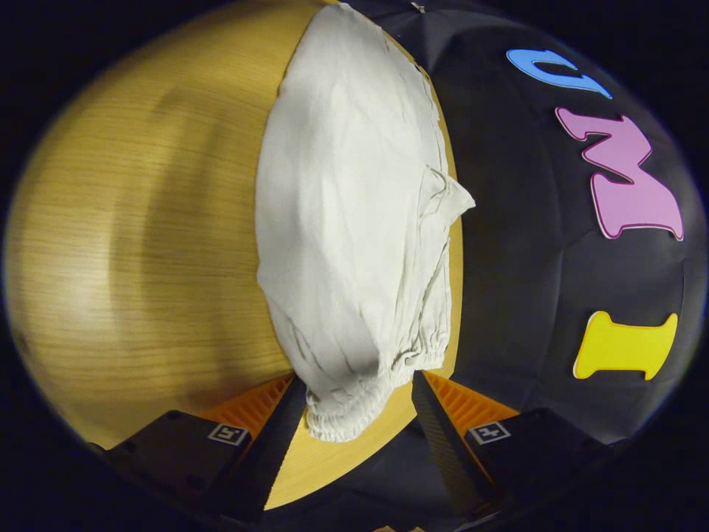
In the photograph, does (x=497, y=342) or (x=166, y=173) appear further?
(x=497, y=342)

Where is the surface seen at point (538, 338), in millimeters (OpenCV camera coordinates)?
(388, 169, 365)

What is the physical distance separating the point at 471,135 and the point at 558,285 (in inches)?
19.02

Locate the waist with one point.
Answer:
[343,414]

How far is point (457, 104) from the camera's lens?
507 millimetres

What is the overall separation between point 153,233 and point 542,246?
0.56m

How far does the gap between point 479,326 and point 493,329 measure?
0.04 meters

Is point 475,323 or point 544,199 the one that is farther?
point 475,323

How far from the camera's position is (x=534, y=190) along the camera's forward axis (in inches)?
15.13

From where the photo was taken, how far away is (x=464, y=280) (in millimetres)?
540

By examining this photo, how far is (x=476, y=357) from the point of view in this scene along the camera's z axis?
48.7cm

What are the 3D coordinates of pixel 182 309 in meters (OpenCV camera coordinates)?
(-0.076, 0.021, 0.083)

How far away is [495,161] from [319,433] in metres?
0.66

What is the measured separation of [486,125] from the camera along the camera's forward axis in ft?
1.50

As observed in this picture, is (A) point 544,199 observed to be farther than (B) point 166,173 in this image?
Yes

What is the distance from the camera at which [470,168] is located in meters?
0.52

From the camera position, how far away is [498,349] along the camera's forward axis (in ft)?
1.46

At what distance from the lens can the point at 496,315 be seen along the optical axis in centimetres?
46.0
